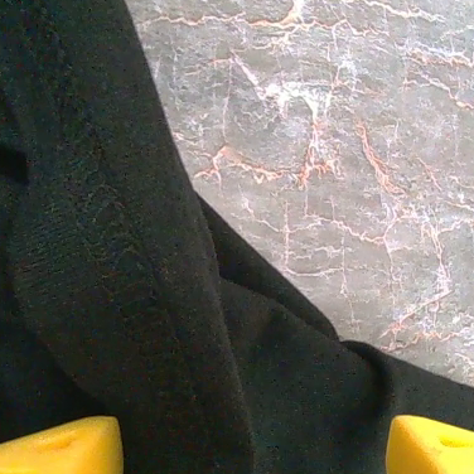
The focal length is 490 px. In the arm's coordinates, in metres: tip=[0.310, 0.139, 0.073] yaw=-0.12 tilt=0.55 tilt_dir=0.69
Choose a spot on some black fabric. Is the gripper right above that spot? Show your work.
Black fabric: pixel (44, 277)
Where the gripper would land: (176, 359)
Offset right in the picture ≈ -0.036 m
Offset up in the picture ≈ 0.031 m
Picture right, in the arm's axes = (cos(yaw), sin(yaw)) = (cos(-0.12), sin(-0.12)) = (0.993, -0.120)
Picture up, in the arm's axes = (-sin(yaw), cos(yaw)) = (0.120, 0.993)
Move = offset right × picture right + offset up × picture up = -0.036 × (0.993, -0.120) + 0.031 × (0.120, 0.993) = (-0.032, 0.035) m
Target = tip + move = (0.310, 0.139) + (-0.032, 0.035) = (0.278, 0.174) m
Distance to move = √((-0.032)² + 0.035²) = 0.047 m
Lined up (within 0.02 m)? 0.047 ≥ 0.02, so no
